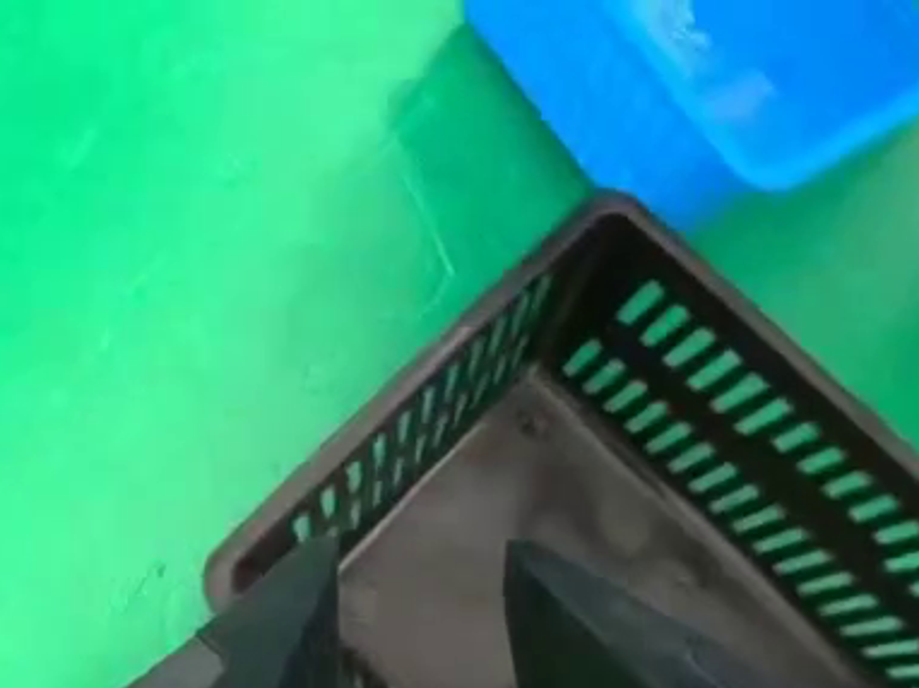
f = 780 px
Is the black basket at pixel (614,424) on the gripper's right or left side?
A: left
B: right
B: right
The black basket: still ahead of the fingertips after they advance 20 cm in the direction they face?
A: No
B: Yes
A: No
